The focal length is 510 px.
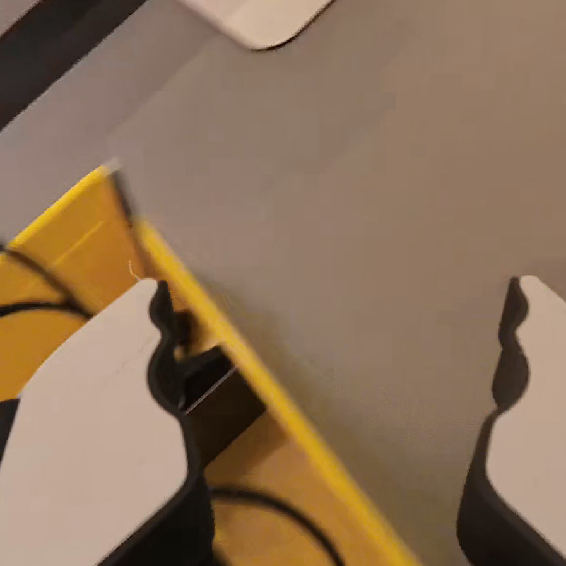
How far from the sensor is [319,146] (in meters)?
0.39

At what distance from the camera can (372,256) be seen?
34.2 cm

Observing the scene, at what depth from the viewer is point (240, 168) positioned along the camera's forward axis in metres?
0.41

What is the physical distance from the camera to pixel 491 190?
1.073 feet

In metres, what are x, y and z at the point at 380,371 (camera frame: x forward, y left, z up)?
(0.310, -0.063, -0.056)

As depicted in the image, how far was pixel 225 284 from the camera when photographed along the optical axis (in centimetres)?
37.6

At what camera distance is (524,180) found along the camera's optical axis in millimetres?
321

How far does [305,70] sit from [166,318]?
0.36m

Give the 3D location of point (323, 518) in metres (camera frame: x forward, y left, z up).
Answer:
(0.288, -0.025, -0.138)

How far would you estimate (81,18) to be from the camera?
1.822 ft

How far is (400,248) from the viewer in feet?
1.10

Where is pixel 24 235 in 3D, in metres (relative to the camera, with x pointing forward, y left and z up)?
(0.317, 0.147, 0.026)

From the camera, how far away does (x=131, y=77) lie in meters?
0.50
